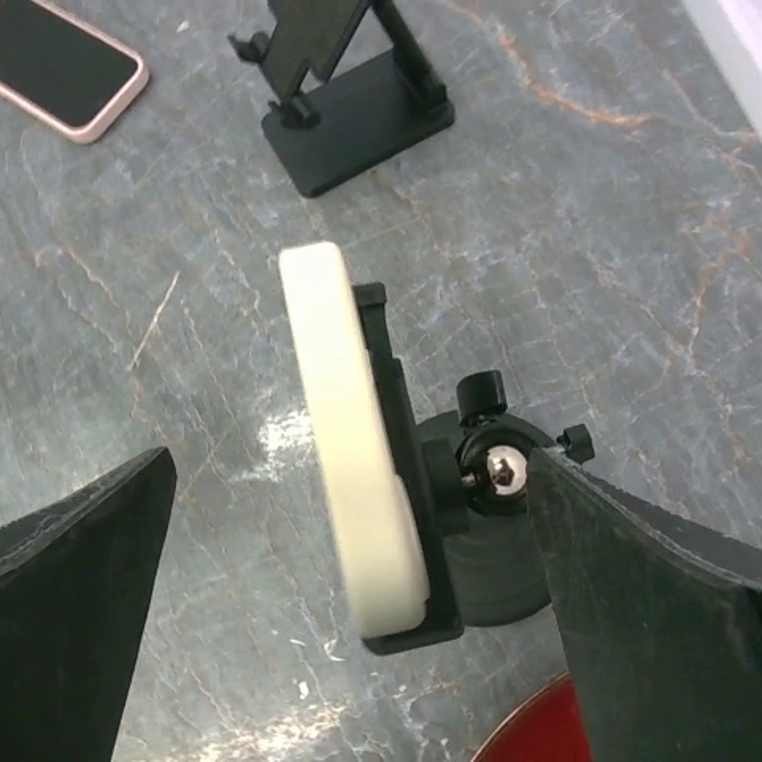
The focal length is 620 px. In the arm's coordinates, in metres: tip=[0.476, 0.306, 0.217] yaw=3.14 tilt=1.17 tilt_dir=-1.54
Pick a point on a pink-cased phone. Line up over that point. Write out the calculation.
Pink-cased phone: at (48, 64)
Where the gripper would land: (349, 468)
Error right in the image: about -0.234 m
Error up in the image: about 0.330 m
Image right, in the arm's axes = (cos(yaw), sin(yaw)) = (cos(3.14), sin(3.14)) = (-1.000, 0.002)
Image up, in the arm's axes = (-sin(yaw), cos(yaw)) = (-0.002, -1.000)
Move = error right * image right + error up * image up = -0.234 * (-1.000, 0.002) + 0.330 * (-0.002, -1.000) = (0.233, -0.330) m
Goal = tip + move = (0.476, 0.306) + (0.233, -0.330) = (0.709, -0.024) m
Distance to move = sqrt(0.233^2 + (-0.330)^2) = 0.404 m
Already lined up (within 0.02 m)? 0.404 >= 0.02, so no
